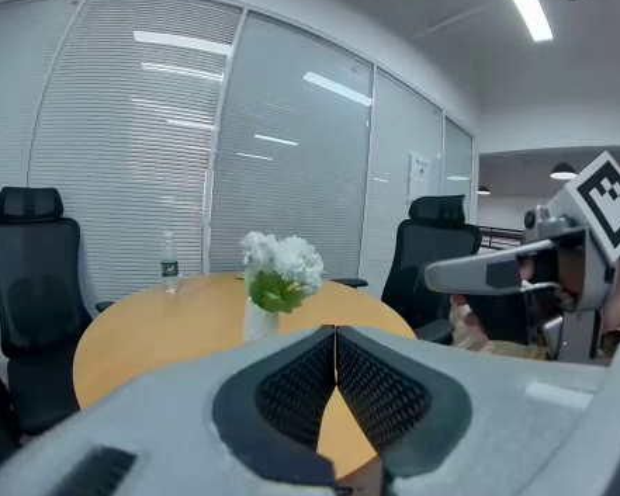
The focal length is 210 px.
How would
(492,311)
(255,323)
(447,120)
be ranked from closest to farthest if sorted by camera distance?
(492,311)
(255,323)
(447,120)

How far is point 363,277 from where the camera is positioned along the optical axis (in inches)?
66.98

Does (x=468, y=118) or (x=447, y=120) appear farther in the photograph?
(x=468, y=118)

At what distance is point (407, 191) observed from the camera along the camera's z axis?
1.784 meters

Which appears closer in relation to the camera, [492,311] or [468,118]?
[492,311]

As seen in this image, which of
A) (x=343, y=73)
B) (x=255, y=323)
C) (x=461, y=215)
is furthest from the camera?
(x=343, y=73)

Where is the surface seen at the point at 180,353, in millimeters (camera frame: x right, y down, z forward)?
(-315, 258, 461)

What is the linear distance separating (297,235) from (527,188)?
148.22 inches

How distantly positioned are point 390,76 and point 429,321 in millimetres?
2003

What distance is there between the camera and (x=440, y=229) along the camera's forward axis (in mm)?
968

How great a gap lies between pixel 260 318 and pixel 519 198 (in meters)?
4.151

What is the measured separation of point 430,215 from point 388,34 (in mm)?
1976

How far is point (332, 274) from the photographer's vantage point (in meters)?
1.558

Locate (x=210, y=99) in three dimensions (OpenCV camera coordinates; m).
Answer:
(-0.572, -0.800, 0.960)

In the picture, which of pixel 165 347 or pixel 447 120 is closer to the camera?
pixel 165 347

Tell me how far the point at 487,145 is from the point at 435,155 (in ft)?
4.905

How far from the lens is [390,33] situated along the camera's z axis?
1397 millimetres

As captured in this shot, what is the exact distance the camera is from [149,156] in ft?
2.974

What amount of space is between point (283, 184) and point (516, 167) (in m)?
3.874

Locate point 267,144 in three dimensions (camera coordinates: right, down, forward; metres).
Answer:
(-0.261, -0.611, 1.164)

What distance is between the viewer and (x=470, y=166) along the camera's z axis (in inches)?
94.58

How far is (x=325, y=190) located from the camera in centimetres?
140.0

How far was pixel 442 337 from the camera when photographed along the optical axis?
2.051 feet
